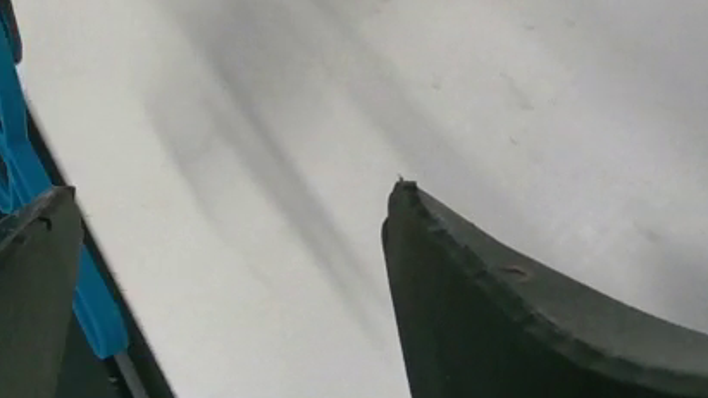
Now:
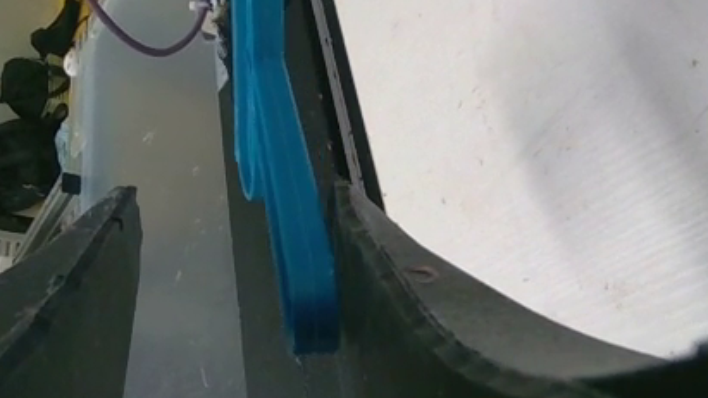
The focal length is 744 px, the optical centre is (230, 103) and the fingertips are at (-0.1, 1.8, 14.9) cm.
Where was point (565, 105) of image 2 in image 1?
[226, 108]
